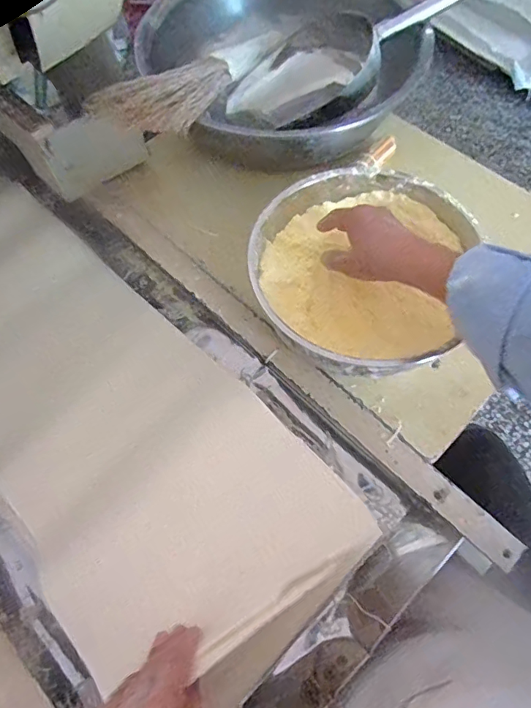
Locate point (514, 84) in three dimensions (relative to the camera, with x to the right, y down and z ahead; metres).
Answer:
(0.796, -0.862, 1.533)

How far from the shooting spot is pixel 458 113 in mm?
1539

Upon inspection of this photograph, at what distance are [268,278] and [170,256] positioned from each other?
5.90 inches

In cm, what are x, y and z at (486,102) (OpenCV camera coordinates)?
(71.5, -81.4, 155.4)

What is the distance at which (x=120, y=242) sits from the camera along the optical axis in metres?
0.687

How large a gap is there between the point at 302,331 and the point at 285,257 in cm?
9.2

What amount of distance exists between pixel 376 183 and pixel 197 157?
0.874 feet

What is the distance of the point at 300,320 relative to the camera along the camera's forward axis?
1.786ft

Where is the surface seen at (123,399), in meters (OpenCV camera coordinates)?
(-0.157, 0.051, 0.533)

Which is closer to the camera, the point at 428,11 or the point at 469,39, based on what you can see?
the point at 428,11

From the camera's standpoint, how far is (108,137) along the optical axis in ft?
2.079

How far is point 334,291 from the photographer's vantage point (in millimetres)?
559

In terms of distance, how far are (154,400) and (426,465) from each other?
0.297m

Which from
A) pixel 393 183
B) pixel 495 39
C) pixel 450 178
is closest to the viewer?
pixel 393 183

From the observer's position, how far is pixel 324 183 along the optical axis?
1.855ft

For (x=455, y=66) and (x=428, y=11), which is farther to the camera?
(x=455, y=66)

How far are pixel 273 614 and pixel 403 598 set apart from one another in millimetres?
168

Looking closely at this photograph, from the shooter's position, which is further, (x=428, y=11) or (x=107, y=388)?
(x=428, y=11)

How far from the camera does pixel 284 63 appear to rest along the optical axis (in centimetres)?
69.6

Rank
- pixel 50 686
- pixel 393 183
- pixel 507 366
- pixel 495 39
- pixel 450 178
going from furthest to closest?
pixel 495 39, pixel 450 178, pixel 393 183, pixel 50 686, pixel 507 366

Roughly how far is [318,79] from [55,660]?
0.787 m

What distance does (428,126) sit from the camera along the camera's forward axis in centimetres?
156.0

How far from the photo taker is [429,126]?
1.564 m
